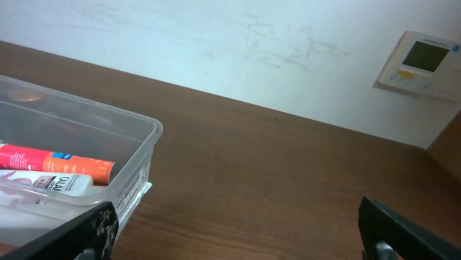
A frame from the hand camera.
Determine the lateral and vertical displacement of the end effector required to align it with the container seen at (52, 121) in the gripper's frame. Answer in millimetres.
Move 217 millimetres left and 38 millimetres down.

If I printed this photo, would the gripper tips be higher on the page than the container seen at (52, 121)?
No.

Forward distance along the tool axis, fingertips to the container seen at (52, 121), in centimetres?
18.8 centimetres more.

